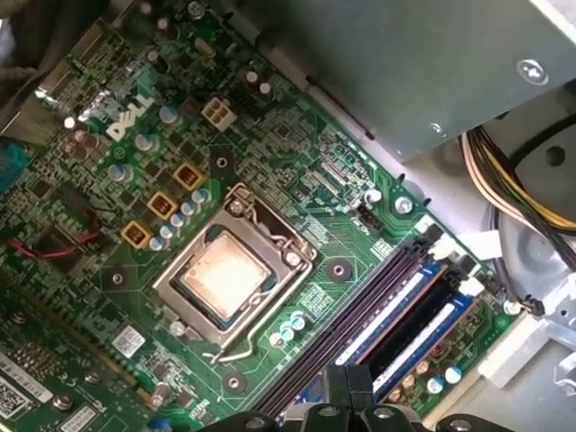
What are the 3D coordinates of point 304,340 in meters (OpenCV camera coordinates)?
(0.008, 0.060, 0.215)

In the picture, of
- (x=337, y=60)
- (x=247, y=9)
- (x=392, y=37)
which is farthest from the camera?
(x=247, y=9)

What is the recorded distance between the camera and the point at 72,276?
21.9cm

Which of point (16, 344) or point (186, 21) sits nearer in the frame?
point (16, 344)

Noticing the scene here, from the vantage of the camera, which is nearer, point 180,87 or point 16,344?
point 16,344

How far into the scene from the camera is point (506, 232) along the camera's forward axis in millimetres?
220

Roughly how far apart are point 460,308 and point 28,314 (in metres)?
0.188

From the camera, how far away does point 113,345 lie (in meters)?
0.219

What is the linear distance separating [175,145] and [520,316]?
188 millimetres

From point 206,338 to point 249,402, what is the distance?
3.8cm

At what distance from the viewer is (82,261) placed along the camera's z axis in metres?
0.219

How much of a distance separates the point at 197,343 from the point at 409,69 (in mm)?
157

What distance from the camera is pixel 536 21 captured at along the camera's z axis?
2.88 inches

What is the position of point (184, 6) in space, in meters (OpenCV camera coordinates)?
(-0.047, -0.096, 0.215)

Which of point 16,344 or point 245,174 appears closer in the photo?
point 16,344

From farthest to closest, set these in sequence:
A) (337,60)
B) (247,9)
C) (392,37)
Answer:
(247,9) → (337,60) → (392,37)

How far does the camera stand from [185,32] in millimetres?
216

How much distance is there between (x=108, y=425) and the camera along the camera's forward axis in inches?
7.02

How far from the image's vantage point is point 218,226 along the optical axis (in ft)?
0.696

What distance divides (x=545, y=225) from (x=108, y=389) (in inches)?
8.38

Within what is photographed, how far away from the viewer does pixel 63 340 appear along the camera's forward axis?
20.4cm

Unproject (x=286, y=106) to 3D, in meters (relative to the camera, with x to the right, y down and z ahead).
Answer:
(-0.001, -0.051, 0.214)

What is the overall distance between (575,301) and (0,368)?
0.253m
